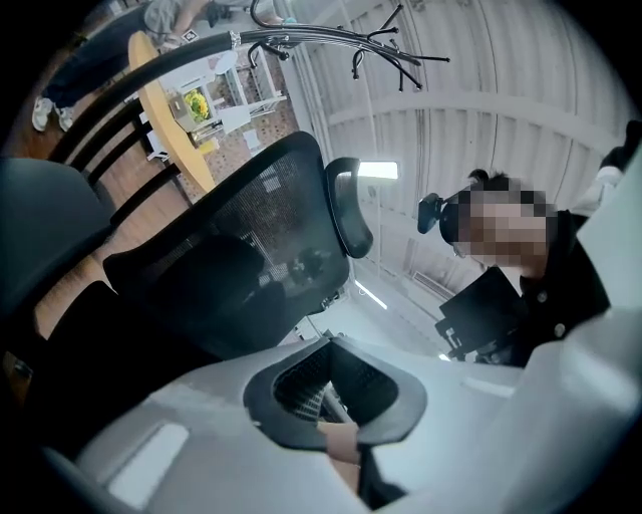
how much further back is point (372,225) compared to point (253,262)
Answer in m. Leave out the unit.
Answer:
2.22
Assess if point (359,306) is at a larger distance from the camera than point (411,204). True or false?
Answer:
True
what's the real distance point (373,159) to point (205,308)
Answer in m. Leave out the unit.
Answer:
2.22
Tell me the distance from the viewpoint to point (373,159). Answer in m. Leave out the unit.
Answer:
1.72
Say which is more distant from the camera: point (205,308) or point (407,158).
Answer:
point (407,158)
how far point (253,262) from point (411,204)
Answer in m. Leave out the unit.
Answer:
2.15
